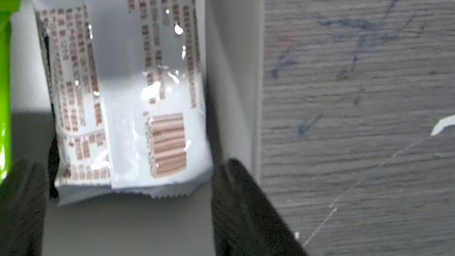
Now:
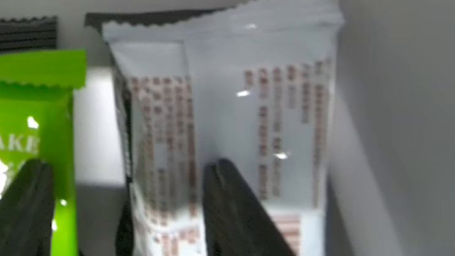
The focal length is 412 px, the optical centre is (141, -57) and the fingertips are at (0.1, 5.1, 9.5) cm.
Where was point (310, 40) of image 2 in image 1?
out of view
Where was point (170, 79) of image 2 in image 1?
[71, 8]
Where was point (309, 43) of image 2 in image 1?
out of view
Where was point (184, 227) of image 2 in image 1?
[92, 131]
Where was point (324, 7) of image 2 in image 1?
out of view
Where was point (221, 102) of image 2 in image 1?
[112, 24]
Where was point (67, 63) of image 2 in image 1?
out of view
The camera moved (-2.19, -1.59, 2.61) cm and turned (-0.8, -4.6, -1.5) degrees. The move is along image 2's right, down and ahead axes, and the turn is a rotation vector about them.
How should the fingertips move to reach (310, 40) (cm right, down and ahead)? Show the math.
Match in image 1: out of view, so can't triangulate
Estimated depth ≈ 9.9 cm
Right of the camera = (x - centre x) × depth / focal length = (310 - 141) × 9.9 / 412 = 4.1 cm
Down from the camera = (y - centre y) × depth / focal length = (40 - (-57)) × 9.9 / 412 = 2.3 cm
Offset = (right, down, depth) - fingertips = (4.1, 2.3, 9.9) - (0.1, 5.1, 9.5) = (4.0, -2.8, 0.4) cm
Would closing now pinch that exact spot? no
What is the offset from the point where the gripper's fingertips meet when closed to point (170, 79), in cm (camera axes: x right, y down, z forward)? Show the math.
Match in image 1: (71, 8)
Lens distortion: small
With the camera's turn undone = (71, 8) rotated by (0.8, 4.6, 1.5) degrees = (103, 0)
Shift in y = 0 - 79 = -79 px
Pixels from centre = 0 - (-57) = 57 px
Depth = (focal length × move down - pixels from centre × move ahead) / shift = (412 × (-1.59) - 57 × 2.61) / (-79) = (-655.08 - 148.77) / (-79) = -803.85 / (-79) = 10.2 cm
Right of the camera ≈ 0.7 cm
Down from the camera ≈ 3.1 cm
Offset = (right, down, depth) - fingertips = (0.7, 3.1, 10.2) - (0.1, 5.1, 9.5) = (0.6, -2.0, 0.7) cm
Would closing now pinch that exact spot? maybe
